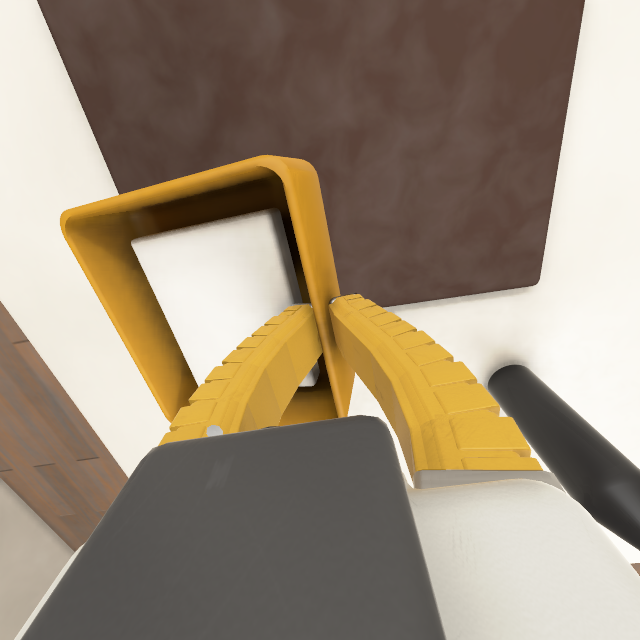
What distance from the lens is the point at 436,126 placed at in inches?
11.36

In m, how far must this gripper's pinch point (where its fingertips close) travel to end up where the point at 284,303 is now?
0.03

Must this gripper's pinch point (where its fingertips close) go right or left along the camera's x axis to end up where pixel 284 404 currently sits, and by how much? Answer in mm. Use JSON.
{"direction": "left", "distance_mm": 20}

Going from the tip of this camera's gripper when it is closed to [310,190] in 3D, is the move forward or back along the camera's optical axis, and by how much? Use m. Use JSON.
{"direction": "back", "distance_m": 0.023}

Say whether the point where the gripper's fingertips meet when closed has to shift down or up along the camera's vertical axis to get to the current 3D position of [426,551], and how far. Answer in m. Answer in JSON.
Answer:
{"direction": "down", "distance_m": 0.029}

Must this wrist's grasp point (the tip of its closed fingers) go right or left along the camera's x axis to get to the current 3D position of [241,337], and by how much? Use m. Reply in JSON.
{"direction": "left", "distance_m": 0.056}

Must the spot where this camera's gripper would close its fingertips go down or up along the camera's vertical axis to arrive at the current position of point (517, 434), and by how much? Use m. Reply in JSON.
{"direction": "down", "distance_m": 0.023}

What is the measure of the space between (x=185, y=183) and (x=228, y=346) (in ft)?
0.34

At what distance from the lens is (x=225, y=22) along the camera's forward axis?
0.26 m

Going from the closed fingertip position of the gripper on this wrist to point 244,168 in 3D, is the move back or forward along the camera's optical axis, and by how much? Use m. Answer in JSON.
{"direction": "back", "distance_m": 0.045}

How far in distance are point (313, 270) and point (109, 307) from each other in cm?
13.5

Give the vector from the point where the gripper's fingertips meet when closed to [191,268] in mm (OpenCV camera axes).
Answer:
(-82, -33, 6)

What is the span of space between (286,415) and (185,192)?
5.96 inches

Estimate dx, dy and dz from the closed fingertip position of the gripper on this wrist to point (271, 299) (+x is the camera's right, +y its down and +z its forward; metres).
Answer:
(-0.033, -0.014, 0.003)

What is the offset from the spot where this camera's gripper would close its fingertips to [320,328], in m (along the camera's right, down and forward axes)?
(-0.004, 0.003, -0.018)

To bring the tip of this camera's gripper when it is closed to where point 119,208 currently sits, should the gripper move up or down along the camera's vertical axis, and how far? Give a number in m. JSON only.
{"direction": "up", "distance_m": 0.062}

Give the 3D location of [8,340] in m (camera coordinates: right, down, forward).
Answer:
(-1.410, 0.093, 1.303)

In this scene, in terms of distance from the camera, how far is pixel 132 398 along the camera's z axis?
0.47 meters

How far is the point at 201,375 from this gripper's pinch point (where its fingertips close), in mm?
111

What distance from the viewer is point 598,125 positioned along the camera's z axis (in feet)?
0.99
